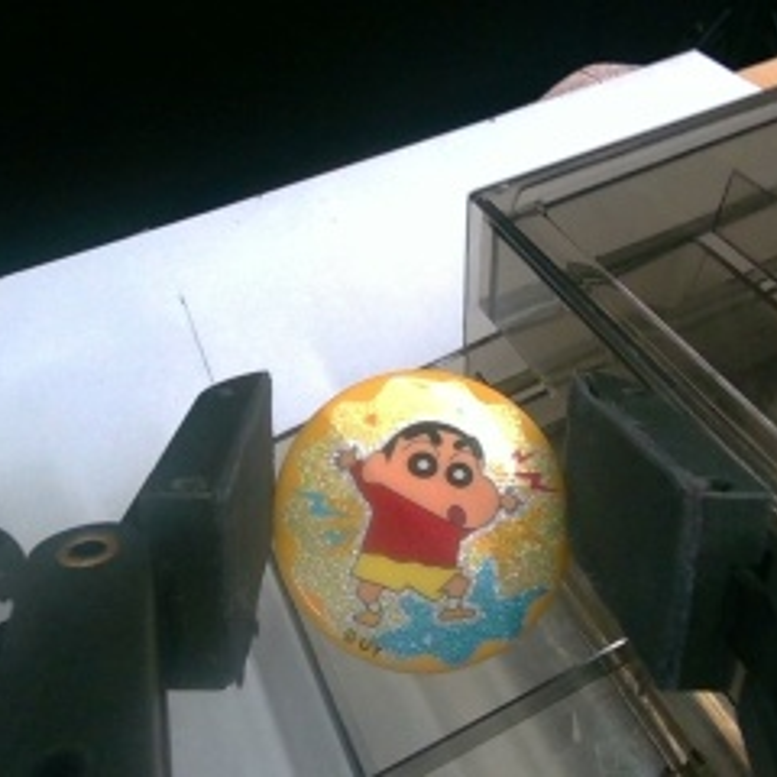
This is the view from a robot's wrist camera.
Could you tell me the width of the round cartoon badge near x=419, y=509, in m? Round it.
0.04 metres
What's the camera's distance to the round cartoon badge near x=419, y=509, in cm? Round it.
8 centimetres
